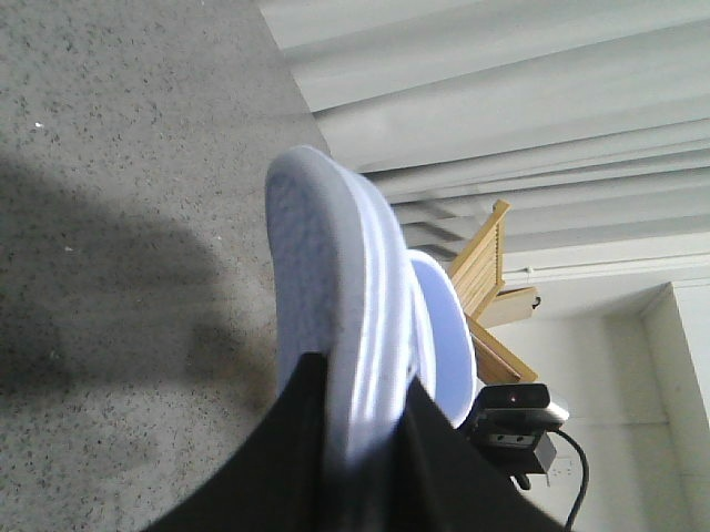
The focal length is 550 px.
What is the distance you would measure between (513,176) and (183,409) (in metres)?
0.802

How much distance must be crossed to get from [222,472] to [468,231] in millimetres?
1210

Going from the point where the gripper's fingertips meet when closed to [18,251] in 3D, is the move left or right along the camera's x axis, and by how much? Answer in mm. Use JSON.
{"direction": "left", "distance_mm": 148}

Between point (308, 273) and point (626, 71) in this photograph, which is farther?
point (626, 71)

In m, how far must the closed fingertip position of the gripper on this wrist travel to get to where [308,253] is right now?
0.033

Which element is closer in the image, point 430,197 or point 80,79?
point 80,79

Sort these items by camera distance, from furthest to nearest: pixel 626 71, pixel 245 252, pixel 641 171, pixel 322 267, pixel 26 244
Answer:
pixel 641 171
pixel 626 71
pixel 245 252
pixel 26 244
pixel 322 267

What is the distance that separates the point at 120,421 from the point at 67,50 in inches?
7.85

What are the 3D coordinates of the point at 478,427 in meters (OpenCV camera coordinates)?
(0.091, 0.136, 0.406)

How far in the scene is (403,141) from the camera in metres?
0.873

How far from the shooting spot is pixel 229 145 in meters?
0.480

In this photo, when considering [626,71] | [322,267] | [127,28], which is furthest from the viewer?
[626,71]

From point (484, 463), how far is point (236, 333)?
39.6 cm

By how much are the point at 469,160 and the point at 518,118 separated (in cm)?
15.4

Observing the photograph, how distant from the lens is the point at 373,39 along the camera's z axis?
66.9 cm

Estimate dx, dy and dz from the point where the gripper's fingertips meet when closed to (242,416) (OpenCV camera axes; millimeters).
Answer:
(-92, 107, 331)

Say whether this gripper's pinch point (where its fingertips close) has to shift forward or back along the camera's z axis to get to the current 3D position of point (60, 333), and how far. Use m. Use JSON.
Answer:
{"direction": "forward", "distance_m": 0.146}

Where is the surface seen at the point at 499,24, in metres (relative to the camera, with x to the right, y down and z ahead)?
(0.170, -0.258, 0.649)

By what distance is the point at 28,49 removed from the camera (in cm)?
26.2

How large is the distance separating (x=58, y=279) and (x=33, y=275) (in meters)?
0.015

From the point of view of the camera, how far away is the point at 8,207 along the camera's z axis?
240 mm

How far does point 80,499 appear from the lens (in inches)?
10.36

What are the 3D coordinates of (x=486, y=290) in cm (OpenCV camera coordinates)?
(31.6, 11.3, 132.2)

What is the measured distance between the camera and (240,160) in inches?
19.61

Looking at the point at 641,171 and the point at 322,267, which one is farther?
the point at 641,171

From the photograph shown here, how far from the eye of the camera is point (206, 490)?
0.068 m

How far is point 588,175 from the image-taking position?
1036mm
